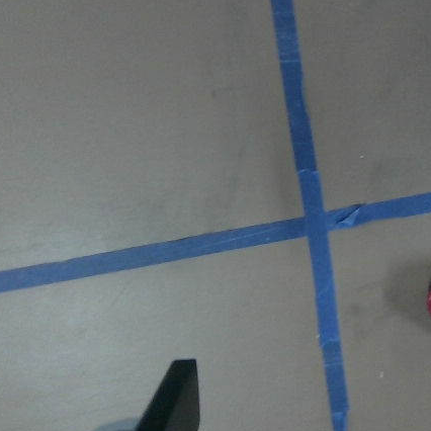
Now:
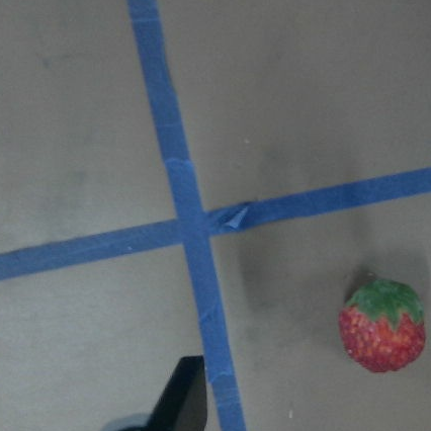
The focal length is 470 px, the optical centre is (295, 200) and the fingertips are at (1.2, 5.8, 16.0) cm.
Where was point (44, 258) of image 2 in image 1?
[202, 245]
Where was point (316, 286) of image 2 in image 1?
[407, 273]
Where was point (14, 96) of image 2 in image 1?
[188, 119]
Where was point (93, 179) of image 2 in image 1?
[243, 185]
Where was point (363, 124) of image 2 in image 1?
out of view
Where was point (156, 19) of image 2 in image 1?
[298, 60]
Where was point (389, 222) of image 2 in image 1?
out of view
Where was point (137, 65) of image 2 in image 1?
[281, 96]
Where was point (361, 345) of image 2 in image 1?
out of view
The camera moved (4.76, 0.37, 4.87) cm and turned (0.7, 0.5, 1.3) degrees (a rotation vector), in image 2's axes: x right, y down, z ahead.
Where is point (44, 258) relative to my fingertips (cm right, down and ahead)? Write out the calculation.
Same point in image 1: (202, 245)
Lens distortion: small
Without the rotation = (202, 245) rotated by (-0.7, -0.5, -1.3) degrees = (199, 253)
Shift in x = 199 − 44 = 155 px
Pixels from centre = 199 − 295 = -96 px
Depth = (focal length × move right − pixels from centre × move ahead) ÷ shift = (470 × 4.76 − (-96) × 4.87) ÷ 155 = (2237.2 − (-467.52)) ÷ 155 = 2704.72 ÷ 155 = 17.4 cm
Right of the camera = (x − centre x) × depth ÷ focal length = (44 − 295) × 17.4 ÷ 470 = -9.3 cm
Down from the camera = (y − centre y) × depth ÷ focal length = (258 − 200) × 17.4 ÷ 470 = 2.1 cm
From the fingertips = (right, down, depth) − fingertips = (-9.3, 2.1, 17.4) − (1.2, 5.8, 16.0) = (-10.5, -3.7, 1.4) cm
Between the fingers? no
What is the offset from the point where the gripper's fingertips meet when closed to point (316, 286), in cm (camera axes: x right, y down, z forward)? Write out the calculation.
Same point in image 1: (407, 273)
Lens distortion: small
Without the rotation = (407, 273) rotated by (-0.7, -0.5, -1.3) degrees = (405, 276)
Shift in x = 405 − 316 = 89 px
Pixels from centre = 405 − 295 = 110 px
Depth = (focal length × move right − pixels from centre × move ahead) ÷ shift = (470 × 4.76 − 110 × 4.87) ÷ 89 = (2237.2 − 535.7) ÷ 89 = 1701.5 ÷ 89 = 19.1 cm
Right of the camera = (x − centre x) × depth ÷ focal length = (316 − 295) × 19.1 ÷ 470 = 0.9 cm
Down from the camera = (y − centre y) × depth ÷ focal length = (286 − 200) × 19.1 ÷ 470 = 3.5 cm
From the fingertips = (right, down, depth) − fingertips = (0.9, 3.5, 19.1) − (1.2, 5.8, 16.0) = (-0.3, -2.3, 3.1) cm
Between the fingers? no
